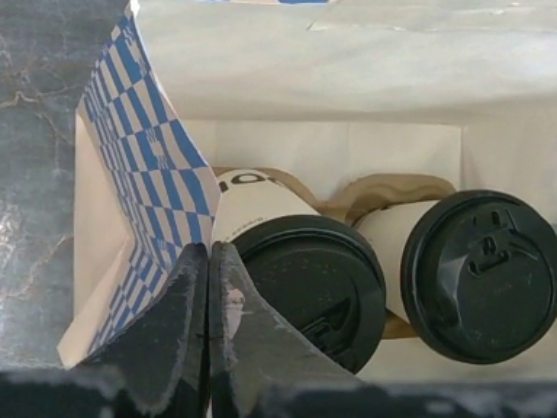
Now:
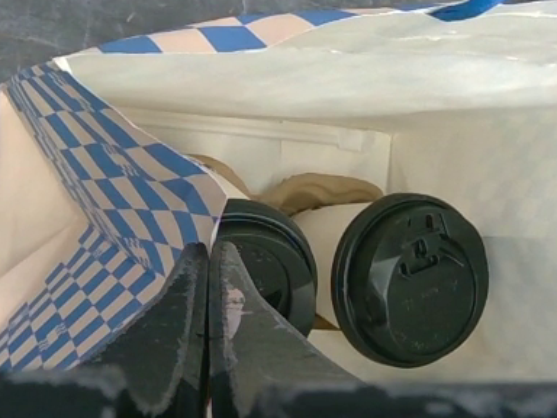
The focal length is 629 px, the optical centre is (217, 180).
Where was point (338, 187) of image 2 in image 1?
[407, 186]
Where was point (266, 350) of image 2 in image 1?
on the gripper
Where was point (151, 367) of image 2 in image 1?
on the gripper
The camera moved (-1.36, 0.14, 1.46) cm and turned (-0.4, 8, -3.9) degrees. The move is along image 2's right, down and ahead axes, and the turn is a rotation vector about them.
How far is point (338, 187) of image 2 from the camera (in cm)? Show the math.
In image 1: (407, 186)
Lens distortion: small
Corrected for the turn = (407, 186) rotated by (0.4, -8, 3.9) degrees = (314, 191)
Shift in x = 314 - 338 = -24 px
Pixels from centre = 314 - 217 = 97 px
Depth = (focal length * move right - pixels from centre * move ahead) / shift = (629 * (-1.36) - 97 * 1.46) / (-24) = (-855.44 - 141.62) / (-24) = -997.06 / (-24) = 41.5 cm
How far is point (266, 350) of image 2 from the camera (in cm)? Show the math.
In image 1: it moves with the camera, so can't triangulate
Depth by eye: about 8.6 cm
